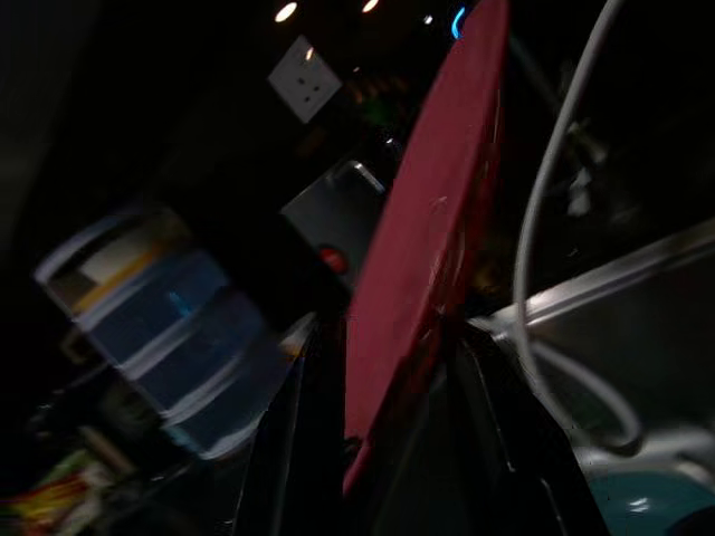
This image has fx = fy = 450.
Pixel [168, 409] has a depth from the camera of 75.9 centimetres.
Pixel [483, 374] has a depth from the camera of 8.3 centimetres.
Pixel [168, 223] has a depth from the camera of 76.6 centimetres.
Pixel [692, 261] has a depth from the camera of 38.9 centimetres.
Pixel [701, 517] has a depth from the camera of 39.1 centimetres.
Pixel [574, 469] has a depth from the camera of 6.8 centimetres.
